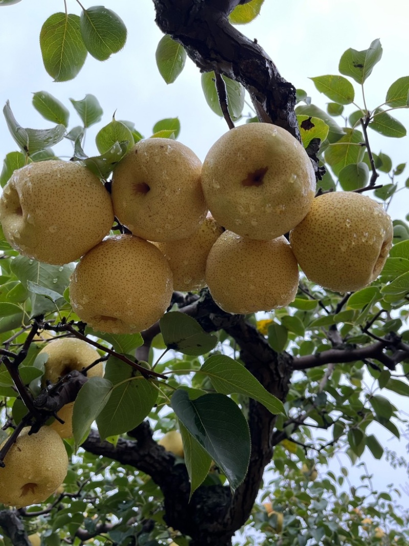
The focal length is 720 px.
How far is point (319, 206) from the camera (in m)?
0.58
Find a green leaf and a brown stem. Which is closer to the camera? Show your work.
Green leaf: at (217, 431), depth ~ 57.4 cm
Brown stem: at (223, 99), depth ~ 65.0 cm
Compare the depths: 57.4 < 65.0
Closer: green leaf
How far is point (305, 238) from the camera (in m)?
0.58
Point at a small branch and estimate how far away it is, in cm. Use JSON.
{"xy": [105, 349], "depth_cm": 63.2}
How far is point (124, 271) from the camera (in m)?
0.56
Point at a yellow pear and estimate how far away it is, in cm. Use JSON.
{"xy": [258, 181], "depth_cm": 55.3}
